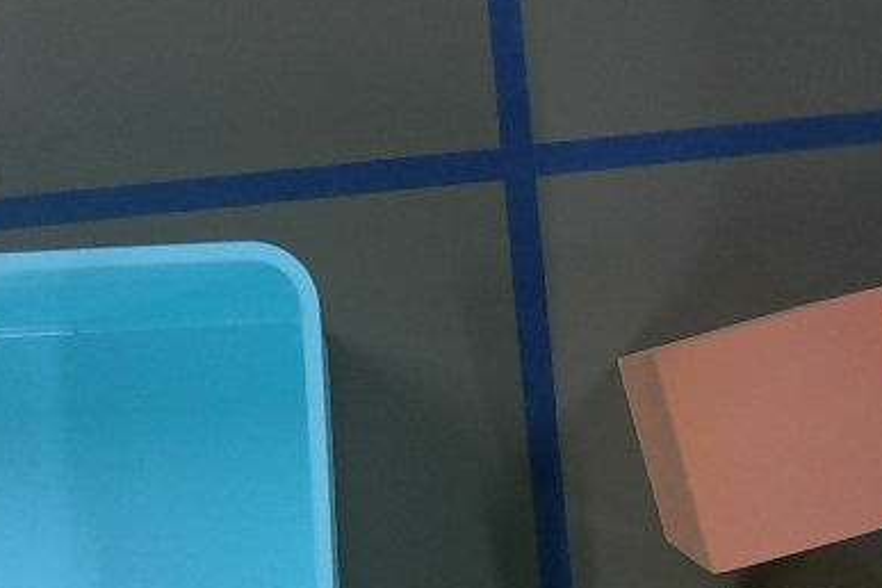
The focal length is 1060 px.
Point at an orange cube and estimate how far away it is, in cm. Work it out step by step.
Position in the image: (778, 422)
Opposite edges: (751, 322), (811, 544)
Span in the image = √((811 - 751)² + (544 - 322)²) = 230 px
True span ≈ 6.0 cm
Depth = focal length · true span / span in the image = 1060 · 6.0 / 230 = 27.7 cm
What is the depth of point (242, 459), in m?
0.336
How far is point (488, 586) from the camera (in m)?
0.337
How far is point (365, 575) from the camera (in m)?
0.338
